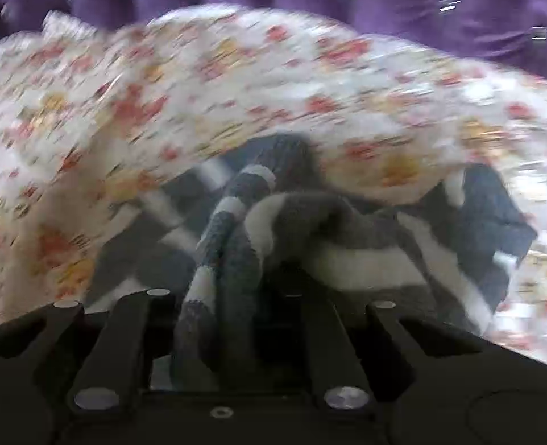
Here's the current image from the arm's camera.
Query: Tell me the distance between pixel column 8, row 80 and the floral cover at column 3, row 144.
Options: 13.3 centimetres | 26.0 centimetres
Result: 13.3 centimetres
Query: Depth of pixel column 37, row 168 from the viewer?
Options: 20.4 centimetres | 28.7 centimetres
Result: 28.7 centimetres
Query: Which one's further back, pixel column 526, row 342 or the floral cover at column 3, row 144?
Options: the floral cover at column 3, row 144 | pixel column 526, row 342
Result: the floral cover at column 3, row 144
Query: How far is pixel column 414, row 7 from where the picture was taken?
Options: 22.7 centimetres | 34.8 centimetres
Result: 34.8 centimetres
Query: Depth of pixel column 243, row 151 from the viewer?
Options: 26.0 centimetres | 50.8 centimetres
Result: 26.0 centimetres
Query: Looking from the camera, how much further away is pixel column 8, row 80 than pixel column 417, row 82?
Options: 5.3 centimetres | 1.9 centimetres | 3.2 centimetres
Result: 5.3 centimetres
Query: From the camera, how far is pixel column 224, row 33?
Options: 82.6 centimetres | 39.8 centimetres
Result: 39.8 centimetres
